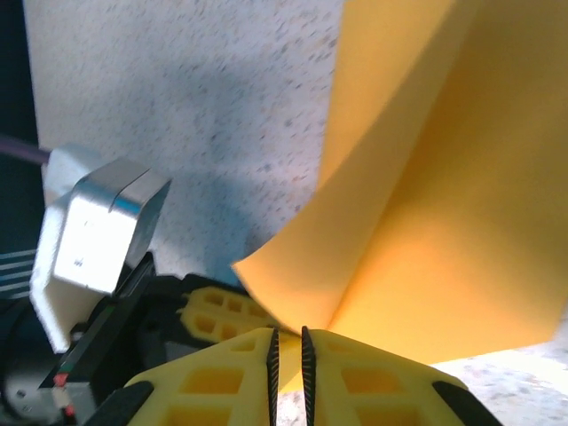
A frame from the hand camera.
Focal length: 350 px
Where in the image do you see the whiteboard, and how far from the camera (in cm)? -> I'd need a view that shows the whiteboard, and this one doesn't.
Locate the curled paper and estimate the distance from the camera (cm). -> <444, 222>, 12.4 centimeters
